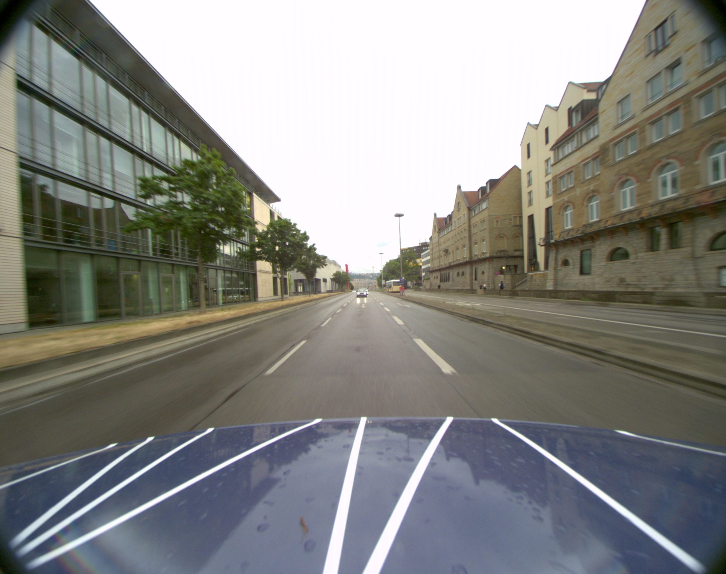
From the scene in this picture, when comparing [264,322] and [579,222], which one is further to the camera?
[579,222]

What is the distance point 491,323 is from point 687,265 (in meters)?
16.2

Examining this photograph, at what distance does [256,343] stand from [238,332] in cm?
270

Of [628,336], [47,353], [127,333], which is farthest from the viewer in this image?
[127,333]

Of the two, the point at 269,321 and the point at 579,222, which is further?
the point at 579,222

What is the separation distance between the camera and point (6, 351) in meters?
6.28

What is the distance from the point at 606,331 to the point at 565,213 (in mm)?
23692

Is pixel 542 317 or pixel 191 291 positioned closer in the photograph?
pixel 542 317

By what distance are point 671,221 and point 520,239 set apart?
2658cm

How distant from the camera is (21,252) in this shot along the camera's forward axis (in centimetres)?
1101

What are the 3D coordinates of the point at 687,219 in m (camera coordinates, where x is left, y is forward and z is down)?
(-19.87, 15.67, -4.33)

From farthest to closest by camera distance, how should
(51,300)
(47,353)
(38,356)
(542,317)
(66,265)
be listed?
1. (51,300)
2. (66,265)
3. (542,317)
4. (47,353)
5. (38,356)

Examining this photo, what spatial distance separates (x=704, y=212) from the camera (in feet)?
49.2

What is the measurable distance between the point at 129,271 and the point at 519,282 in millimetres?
43906

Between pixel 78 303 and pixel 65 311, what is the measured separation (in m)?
1.57

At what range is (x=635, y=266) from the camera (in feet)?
61.6

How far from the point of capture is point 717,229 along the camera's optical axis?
47.3ft

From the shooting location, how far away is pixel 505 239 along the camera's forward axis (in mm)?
42186

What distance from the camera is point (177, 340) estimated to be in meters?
7.64

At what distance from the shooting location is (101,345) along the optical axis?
20.4 ft

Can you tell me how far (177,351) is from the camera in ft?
22.8

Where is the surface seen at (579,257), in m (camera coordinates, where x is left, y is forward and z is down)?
(-20.67, 24.54, -3.06)

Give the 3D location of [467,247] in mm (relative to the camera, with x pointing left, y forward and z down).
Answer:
(-20260, 50216, -8295)
